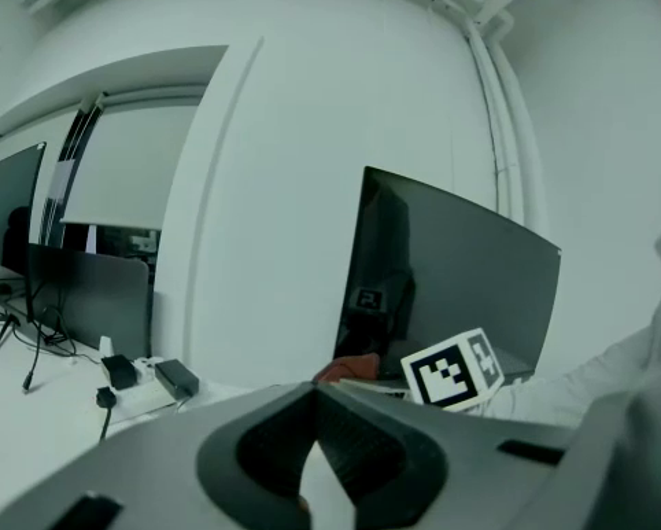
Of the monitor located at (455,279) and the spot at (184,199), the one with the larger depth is the spot at (184,199).
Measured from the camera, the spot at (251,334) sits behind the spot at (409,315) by 17 centimetres.
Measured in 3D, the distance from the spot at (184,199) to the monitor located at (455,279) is 64 centimetres.
